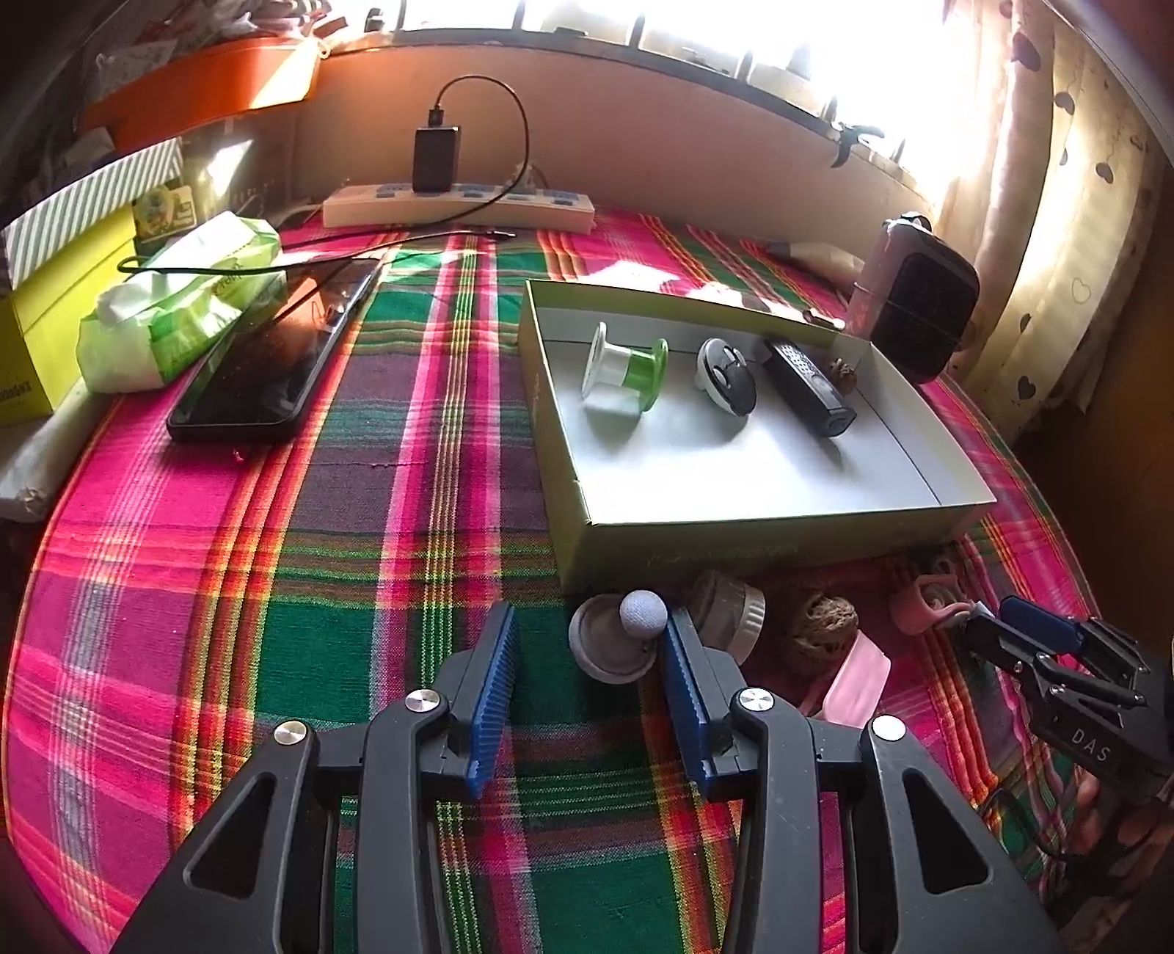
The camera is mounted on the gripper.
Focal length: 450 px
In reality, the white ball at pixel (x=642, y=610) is 1 cm wide.
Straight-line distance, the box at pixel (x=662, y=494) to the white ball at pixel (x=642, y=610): 7 cm.
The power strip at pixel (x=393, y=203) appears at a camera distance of 31 cm.
